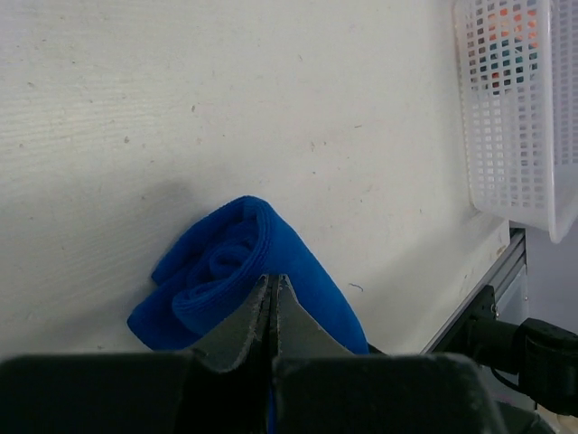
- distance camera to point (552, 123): 37.3cm.
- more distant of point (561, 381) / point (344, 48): Point (561, 381).
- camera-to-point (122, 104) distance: 18.0cm.
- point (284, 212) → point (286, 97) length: 8.4cm.
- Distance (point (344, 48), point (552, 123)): 24.9cm.
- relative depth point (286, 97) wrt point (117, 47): 7.9cm.
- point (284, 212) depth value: 25.9cm.
